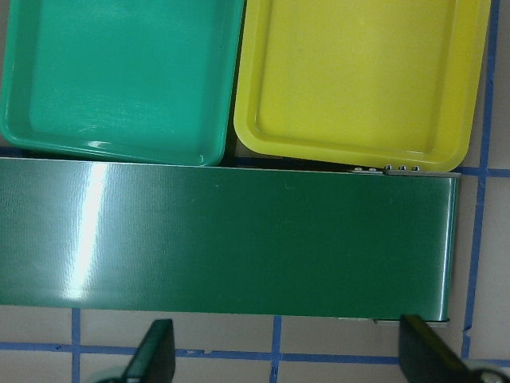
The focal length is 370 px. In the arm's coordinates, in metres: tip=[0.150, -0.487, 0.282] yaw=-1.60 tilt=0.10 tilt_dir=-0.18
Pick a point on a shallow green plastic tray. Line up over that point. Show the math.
Shallow green plastic tray: pixel (124, 80)
Spot straight below the gripper: (266, 246)
Gap right in the picture ~ -0.157 m
Gap up in the picture ~ 0.187 m
Picture right, in the arm's axes = (cos(yaw), sin(yaw)) = (cos(-1.60), sin(-1.60)) = (-0.029, -1.000)
Picture up, in the arm's axes = (-sin(yaw), cos(yaw)) = (1.000, -0.029)
Move = gap right * picture right + gap up * picture up = -0.157 * (-0.029, -1.000) + 0.187 * (1.000, -0.029) = (0.192, 0.152) m
Target = tip + move = (0.150, -0.487) + (0.192, 0.152) = (0.342, -0.335) m
Distance to move = sqrt(0.192**2 + 0.152**2) = 0.245 m
Already lined up (within 0.02 m)? 0.245 >= 0.02, so no
